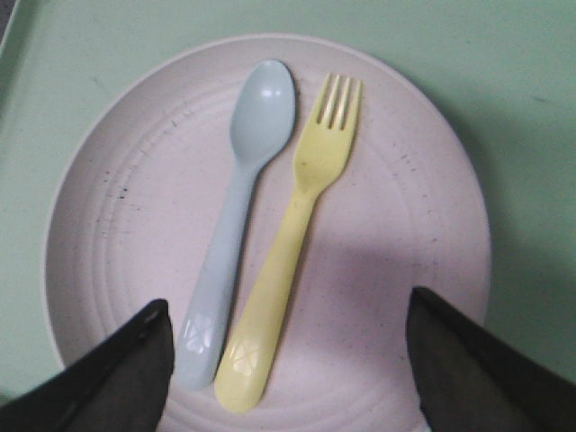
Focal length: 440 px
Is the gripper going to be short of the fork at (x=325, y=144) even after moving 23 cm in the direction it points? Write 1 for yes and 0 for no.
0
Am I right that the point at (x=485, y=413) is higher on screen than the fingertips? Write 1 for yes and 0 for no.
0.
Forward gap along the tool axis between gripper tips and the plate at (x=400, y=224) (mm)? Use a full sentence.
To be level with the plate at (x=400, y=224), the gripper must still advance 92 mm.
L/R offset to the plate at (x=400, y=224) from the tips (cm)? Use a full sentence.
Relative to the jaws, the side-to-side position of the plate at (x=400, y=224) is 5.0 cm to the right.
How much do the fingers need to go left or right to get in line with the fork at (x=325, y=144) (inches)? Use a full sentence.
Lining my fingers up with the fork at (x=325, y=144) takes a sideways move of 0.6 in to the right.
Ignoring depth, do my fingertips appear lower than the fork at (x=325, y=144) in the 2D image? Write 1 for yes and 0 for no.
1.
